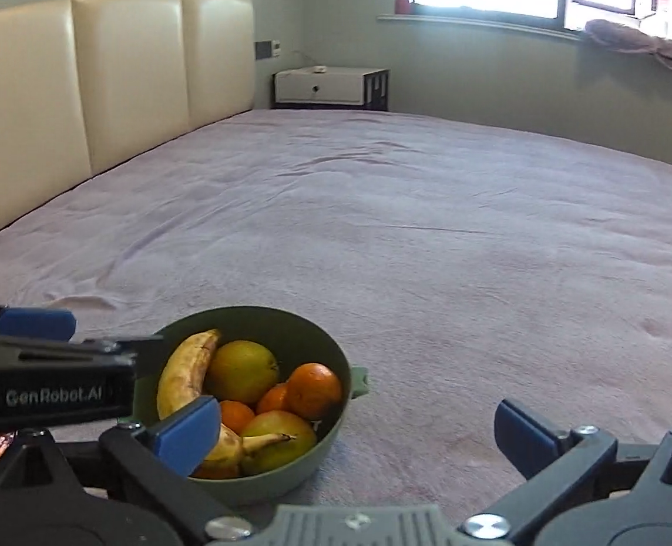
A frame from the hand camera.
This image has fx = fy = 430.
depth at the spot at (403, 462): 35 centimetres
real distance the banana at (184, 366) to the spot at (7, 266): 61 centimetres
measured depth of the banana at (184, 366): 36 centimetres
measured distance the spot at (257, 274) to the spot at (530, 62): 204 centimetres
